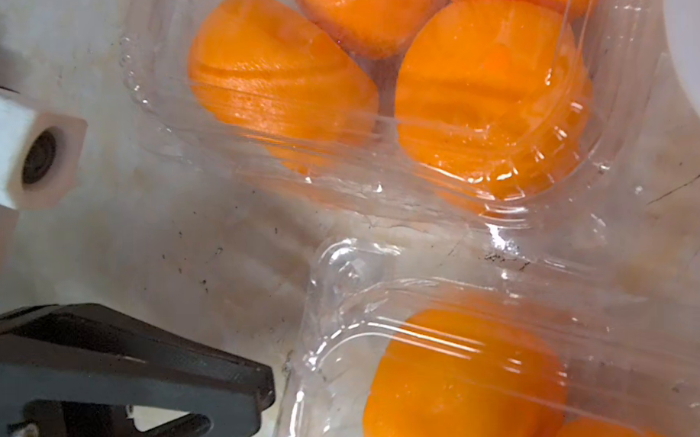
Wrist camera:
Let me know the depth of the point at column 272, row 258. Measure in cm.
28.7 cm.

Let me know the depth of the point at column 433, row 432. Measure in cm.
15.4 cm.

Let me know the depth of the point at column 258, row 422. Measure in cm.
19.5 cm.

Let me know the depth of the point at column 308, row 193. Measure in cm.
28.2 cm.

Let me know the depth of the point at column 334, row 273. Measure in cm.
26.4 cm.

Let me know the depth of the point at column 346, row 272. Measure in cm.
26.0 cm.

